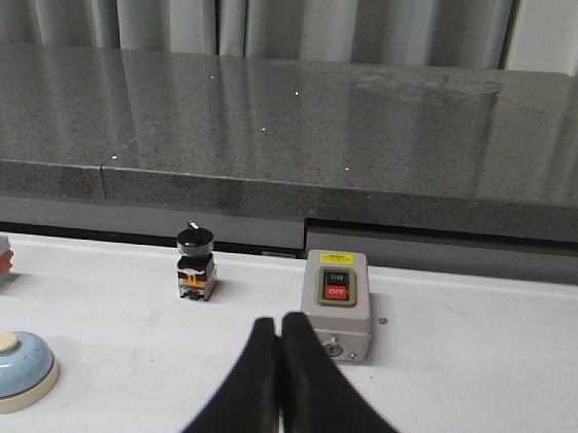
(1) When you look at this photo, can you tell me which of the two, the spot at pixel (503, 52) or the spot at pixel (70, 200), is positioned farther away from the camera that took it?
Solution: spot at pixel (503, 52)
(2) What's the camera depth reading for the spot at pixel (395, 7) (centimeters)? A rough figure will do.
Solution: 110
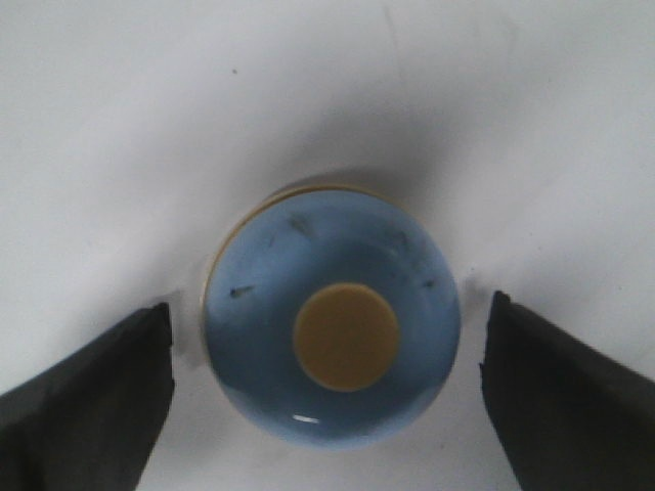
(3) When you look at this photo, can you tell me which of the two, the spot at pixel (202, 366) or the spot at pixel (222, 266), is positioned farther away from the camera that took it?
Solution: spot at pixel (202, 366)
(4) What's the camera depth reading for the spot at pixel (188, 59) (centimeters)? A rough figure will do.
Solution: 13
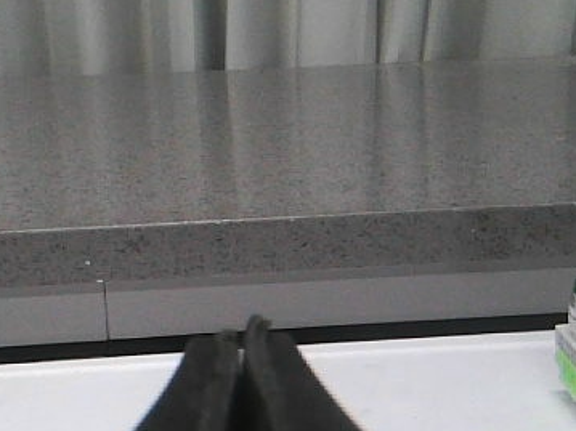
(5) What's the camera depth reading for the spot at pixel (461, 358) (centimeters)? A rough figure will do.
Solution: 54
